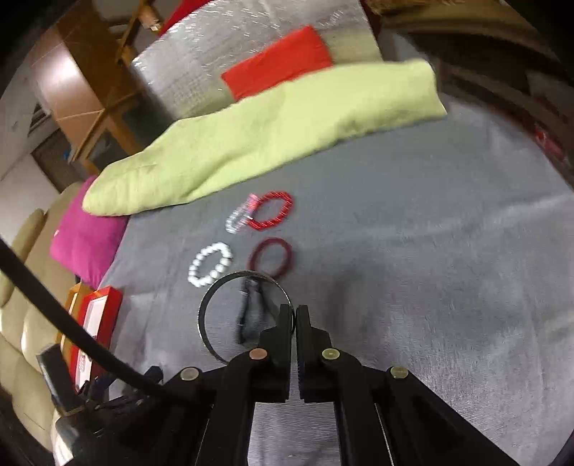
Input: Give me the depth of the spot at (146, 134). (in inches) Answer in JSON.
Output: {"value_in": 30.1}
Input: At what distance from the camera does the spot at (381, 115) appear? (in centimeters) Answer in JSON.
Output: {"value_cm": 27.2}
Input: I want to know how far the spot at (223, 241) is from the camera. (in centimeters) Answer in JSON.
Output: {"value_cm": 28.9}
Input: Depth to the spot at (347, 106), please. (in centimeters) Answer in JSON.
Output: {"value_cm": 27.6}
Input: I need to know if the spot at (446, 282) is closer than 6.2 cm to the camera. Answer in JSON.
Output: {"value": false}
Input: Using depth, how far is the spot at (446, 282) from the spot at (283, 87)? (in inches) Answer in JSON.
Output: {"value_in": 17.5}
